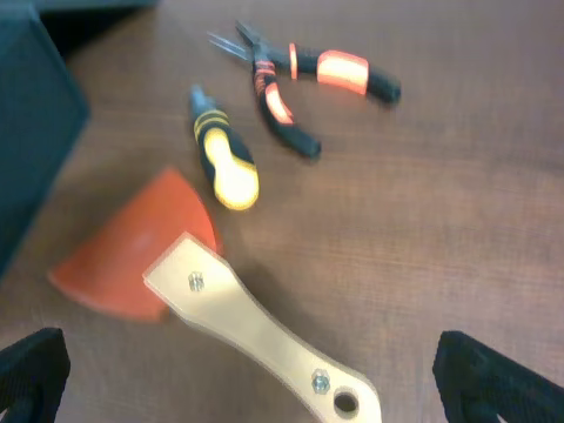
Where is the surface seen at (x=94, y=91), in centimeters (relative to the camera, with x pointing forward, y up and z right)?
(30.2, 10.0, -15.5)

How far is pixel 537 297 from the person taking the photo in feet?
0.662

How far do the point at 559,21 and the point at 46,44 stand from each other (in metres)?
0.387

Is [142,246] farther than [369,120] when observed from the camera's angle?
No

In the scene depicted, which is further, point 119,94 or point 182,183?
point 119,94

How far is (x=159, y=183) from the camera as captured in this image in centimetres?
23.6

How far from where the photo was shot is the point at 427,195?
237 millimetres

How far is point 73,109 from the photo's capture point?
247 mm

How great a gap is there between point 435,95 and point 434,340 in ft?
0.584

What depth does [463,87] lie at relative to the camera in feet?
0.948

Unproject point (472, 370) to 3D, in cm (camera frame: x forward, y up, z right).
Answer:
(8.3, -3.3, 4.0)

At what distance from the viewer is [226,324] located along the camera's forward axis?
0.588 feet

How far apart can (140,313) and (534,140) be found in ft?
0.866

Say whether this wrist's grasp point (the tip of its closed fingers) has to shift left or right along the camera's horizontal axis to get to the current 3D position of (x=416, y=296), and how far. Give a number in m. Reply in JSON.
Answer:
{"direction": "right", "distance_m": 0.077}

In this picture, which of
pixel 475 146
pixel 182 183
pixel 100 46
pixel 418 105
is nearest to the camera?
pixel 182 183

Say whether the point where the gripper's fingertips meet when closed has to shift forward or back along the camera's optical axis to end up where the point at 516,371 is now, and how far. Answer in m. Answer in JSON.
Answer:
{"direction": "back", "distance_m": 0.020}

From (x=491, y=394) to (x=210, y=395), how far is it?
13.5 cm

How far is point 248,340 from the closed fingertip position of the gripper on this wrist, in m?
0.086

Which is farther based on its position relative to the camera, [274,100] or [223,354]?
[274,100]

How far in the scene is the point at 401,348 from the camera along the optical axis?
18.9 cm

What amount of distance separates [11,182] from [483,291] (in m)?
0.265

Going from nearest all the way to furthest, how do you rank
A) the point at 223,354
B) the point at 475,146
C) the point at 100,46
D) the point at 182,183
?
1. the point at 223,354
2. the point at 182,183
3. the point at 475,146
4. the point at 100,46

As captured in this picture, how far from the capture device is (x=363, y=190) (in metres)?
0.241

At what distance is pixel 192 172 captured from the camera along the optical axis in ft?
0.827

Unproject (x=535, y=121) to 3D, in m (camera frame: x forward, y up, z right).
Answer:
(0.268, 0.060, 0.169)

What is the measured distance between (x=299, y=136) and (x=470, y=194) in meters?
0.109

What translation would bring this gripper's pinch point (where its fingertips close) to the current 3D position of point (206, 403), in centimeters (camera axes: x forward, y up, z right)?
(8.1, -5.6, -2.8)
